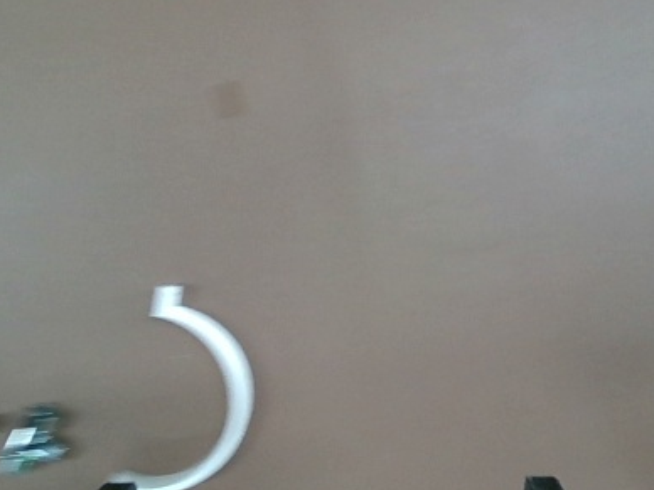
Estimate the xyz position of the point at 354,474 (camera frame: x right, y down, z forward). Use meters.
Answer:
(0.025, 0.202, 0.575)

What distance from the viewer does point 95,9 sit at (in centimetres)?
55.7

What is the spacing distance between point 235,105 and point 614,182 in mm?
342

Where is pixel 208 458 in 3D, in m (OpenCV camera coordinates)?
(-0.101, 0.183, 0.565)

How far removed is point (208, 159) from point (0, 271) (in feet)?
0.64

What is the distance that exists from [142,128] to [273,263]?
6.21 inches

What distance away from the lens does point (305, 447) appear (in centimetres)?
57.3

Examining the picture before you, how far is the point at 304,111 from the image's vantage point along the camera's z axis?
0.56 m

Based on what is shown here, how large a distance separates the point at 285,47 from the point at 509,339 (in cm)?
32.1

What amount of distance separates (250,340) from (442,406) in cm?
17.9

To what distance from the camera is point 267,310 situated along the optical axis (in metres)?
0.57

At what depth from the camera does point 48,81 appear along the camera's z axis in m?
0.56

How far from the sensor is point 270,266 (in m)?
0.57

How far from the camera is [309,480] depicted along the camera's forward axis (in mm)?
575

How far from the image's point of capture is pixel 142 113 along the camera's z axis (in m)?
0.56

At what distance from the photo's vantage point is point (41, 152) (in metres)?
0.56

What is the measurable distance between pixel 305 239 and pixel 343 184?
58 millimetres

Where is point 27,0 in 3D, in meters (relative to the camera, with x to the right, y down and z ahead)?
(-0.246, -0.202, 0.556)
